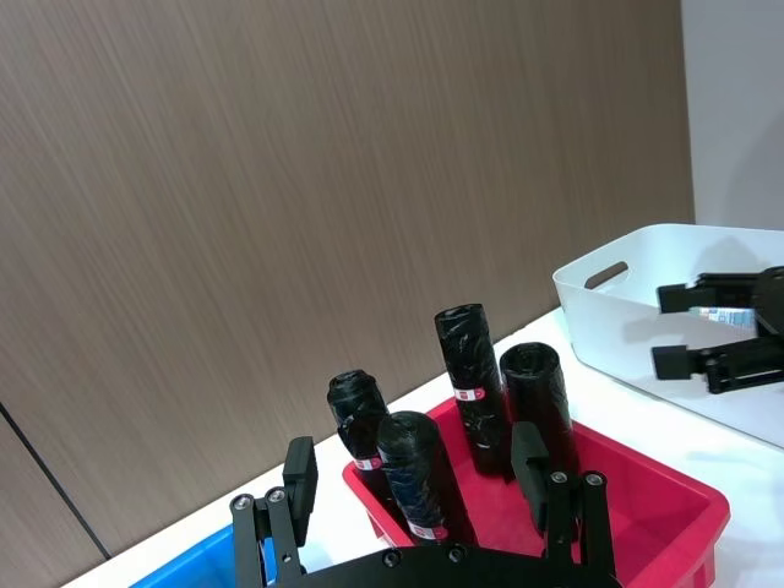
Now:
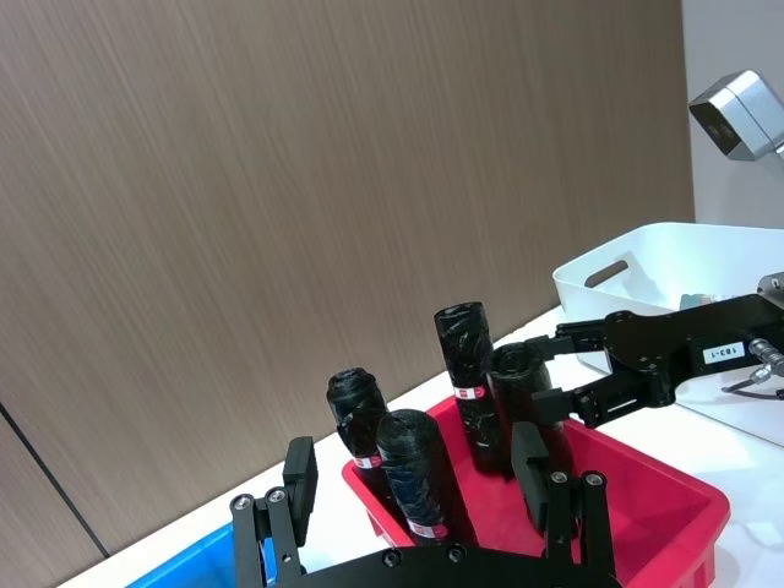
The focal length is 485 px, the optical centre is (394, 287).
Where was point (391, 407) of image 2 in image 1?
[391, 409]
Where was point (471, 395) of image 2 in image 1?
[471, 396]
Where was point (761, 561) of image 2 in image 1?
[760, 562]
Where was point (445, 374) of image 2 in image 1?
[445, 375]
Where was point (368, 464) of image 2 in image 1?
[368, 466]
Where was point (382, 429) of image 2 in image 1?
[383, 431]
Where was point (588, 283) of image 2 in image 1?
[588, 284]
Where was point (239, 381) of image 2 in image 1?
[240, 382]
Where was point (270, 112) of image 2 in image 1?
[270, 113]
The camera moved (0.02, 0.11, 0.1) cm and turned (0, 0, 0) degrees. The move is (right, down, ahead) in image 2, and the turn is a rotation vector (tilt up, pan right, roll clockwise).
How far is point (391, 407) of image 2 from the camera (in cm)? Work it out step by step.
In image 1: (391, 409)
Lens distortion: small
Corrected for the turn = (391, 409) rotated by (0, 0, 0) degrees = (391, 409)
Shift in y = 409 - 407 = 2 px, too small to triangulate
Depth ~ 63.0 cm
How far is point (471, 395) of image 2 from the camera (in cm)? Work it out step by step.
In image 1: (471, 396)
Lens distortion: small
Corrected for the turn = (471, 396) rotated by (0, 0, 0) degrees = (471, 396)
Shift in y = 396 - 395 = 1 px, too small to triangulate
Depth ~ 43.6 cm
